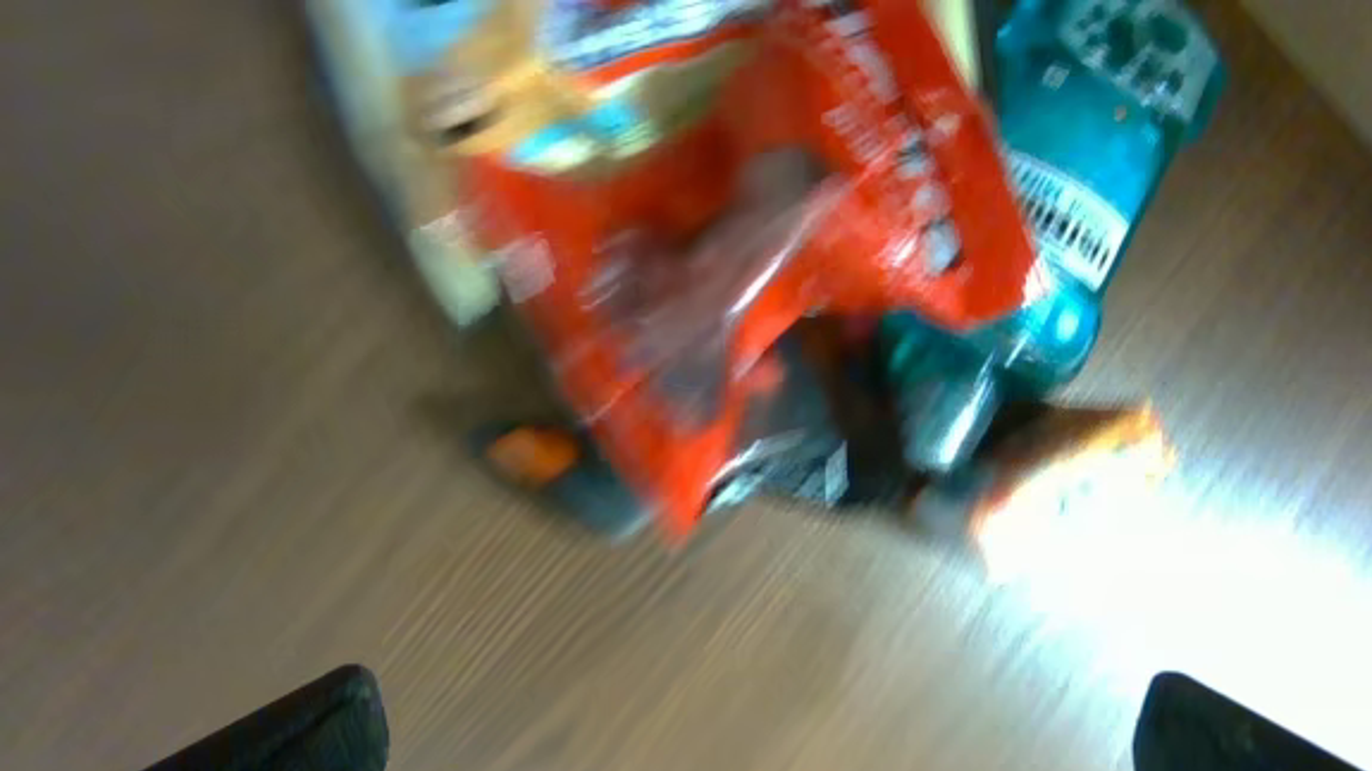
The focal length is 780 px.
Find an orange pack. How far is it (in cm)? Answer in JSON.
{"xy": [819, 204], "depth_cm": 21.5}
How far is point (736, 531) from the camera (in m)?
0.278
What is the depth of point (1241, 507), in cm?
31.8
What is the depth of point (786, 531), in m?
0.281
